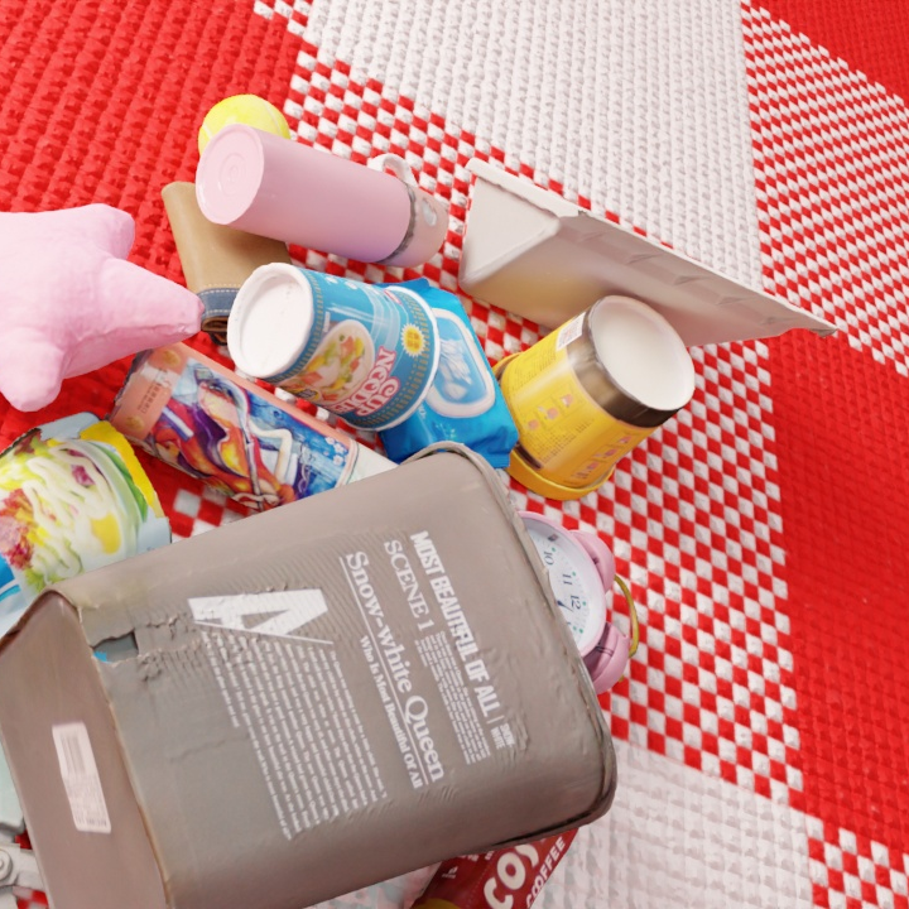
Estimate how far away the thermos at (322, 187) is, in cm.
80.4
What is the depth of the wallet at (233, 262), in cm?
78.7
